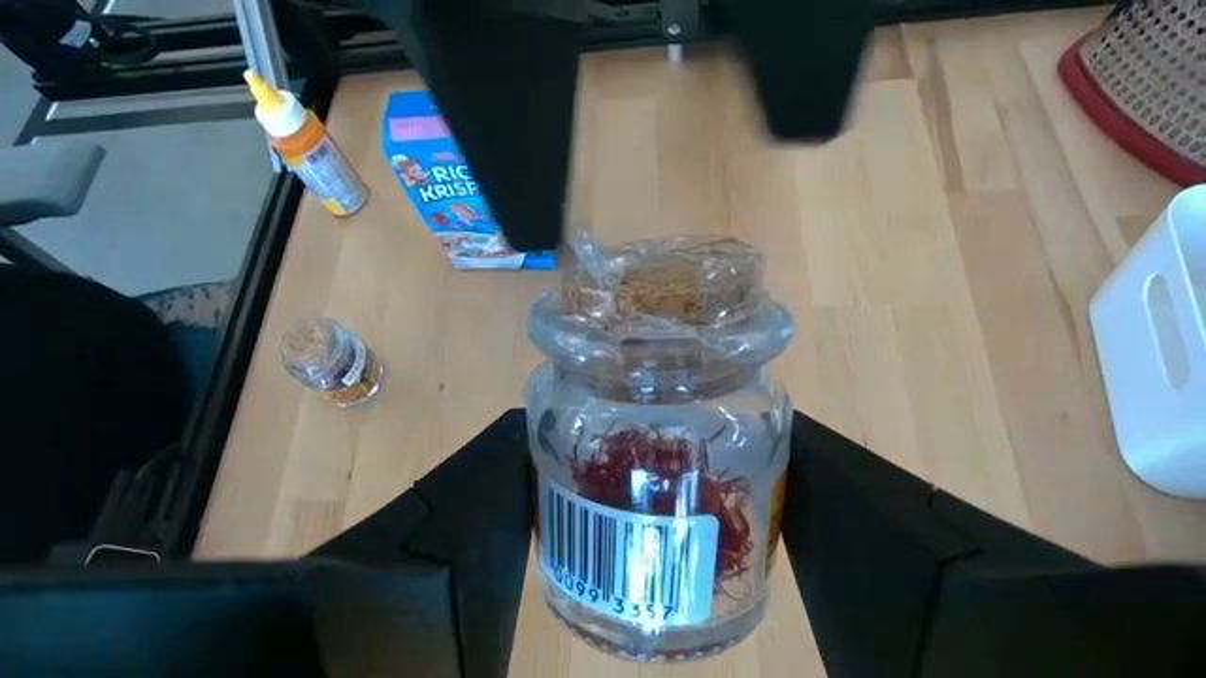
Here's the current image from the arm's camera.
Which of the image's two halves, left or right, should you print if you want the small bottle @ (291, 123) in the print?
left
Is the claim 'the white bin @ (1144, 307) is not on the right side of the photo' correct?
no
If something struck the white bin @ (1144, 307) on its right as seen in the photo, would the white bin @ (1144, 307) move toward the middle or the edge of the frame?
the middle
